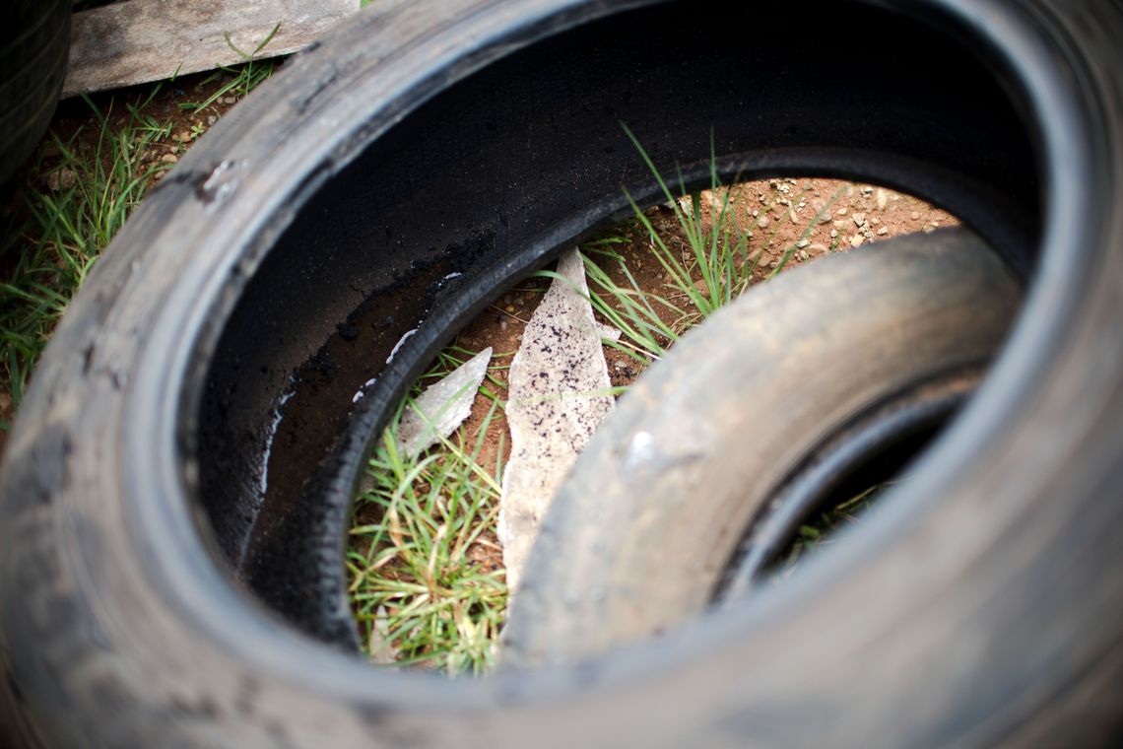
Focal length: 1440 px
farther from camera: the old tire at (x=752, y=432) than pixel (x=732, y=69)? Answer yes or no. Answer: no
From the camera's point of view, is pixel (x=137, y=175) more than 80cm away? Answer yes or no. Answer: yes
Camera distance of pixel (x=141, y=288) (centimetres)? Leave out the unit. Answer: 95.8
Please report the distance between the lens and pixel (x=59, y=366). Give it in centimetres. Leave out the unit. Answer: 95.8
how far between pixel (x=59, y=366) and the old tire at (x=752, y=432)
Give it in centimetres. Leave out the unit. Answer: 46.3
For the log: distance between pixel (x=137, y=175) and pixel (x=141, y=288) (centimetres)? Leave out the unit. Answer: 49.3
